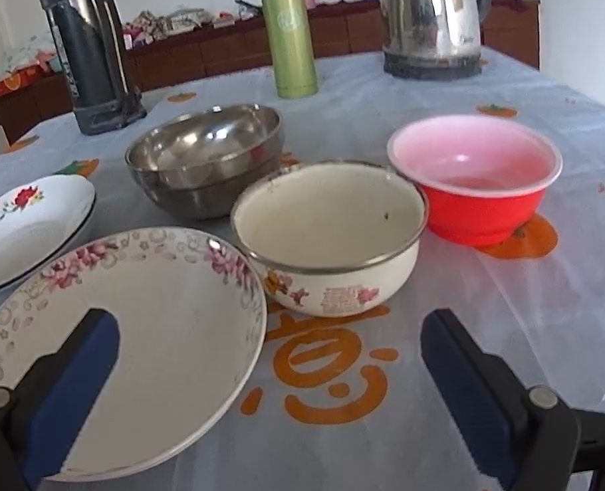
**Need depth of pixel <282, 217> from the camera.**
251 millimeters

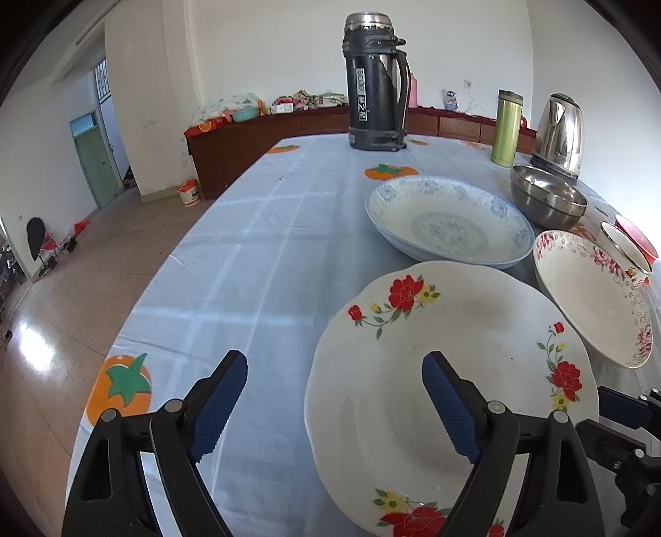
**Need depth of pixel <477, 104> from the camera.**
1726 millimeters

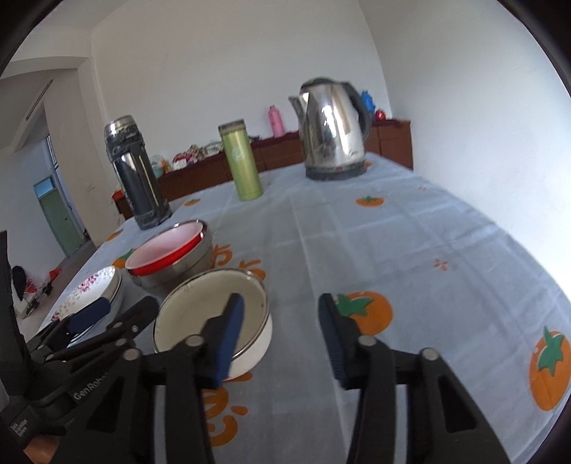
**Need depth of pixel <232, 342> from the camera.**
89 millimeters

